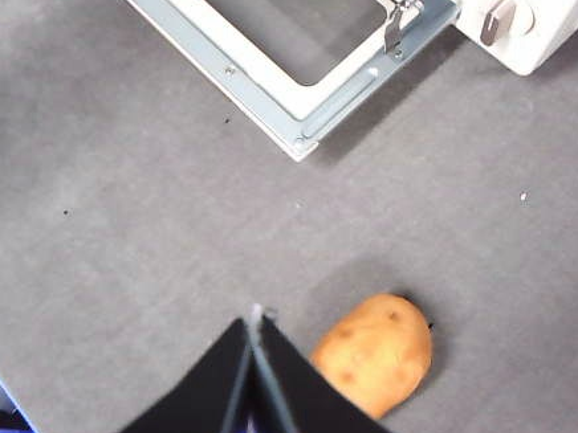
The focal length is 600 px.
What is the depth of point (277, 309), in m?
0.430
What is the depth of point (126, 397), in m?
0.424
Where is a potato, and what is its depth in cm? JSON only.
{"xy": [373, 354], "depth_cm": 36.0}
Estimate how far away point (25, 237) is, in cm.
46.5
